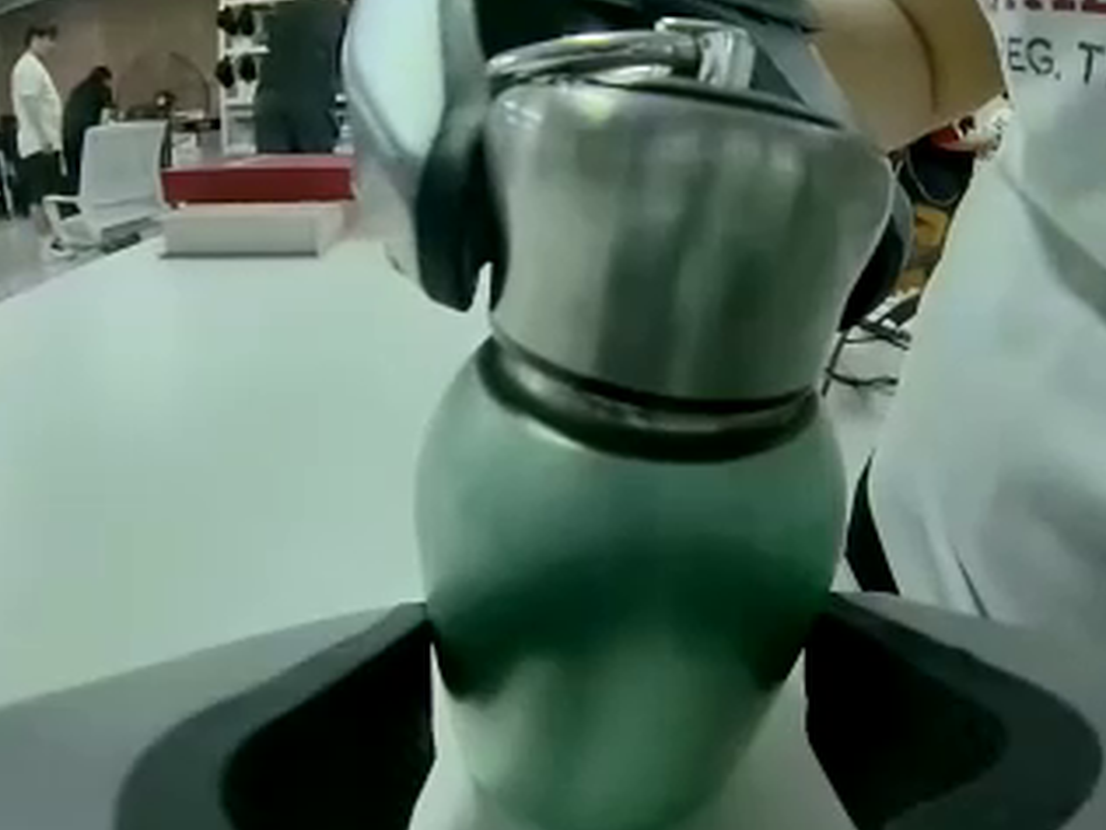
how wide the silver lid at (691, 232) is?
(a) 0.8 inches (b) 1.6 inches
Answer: b
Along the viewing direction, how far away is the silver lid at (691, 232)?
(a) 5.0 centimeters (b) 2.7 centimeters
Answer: a
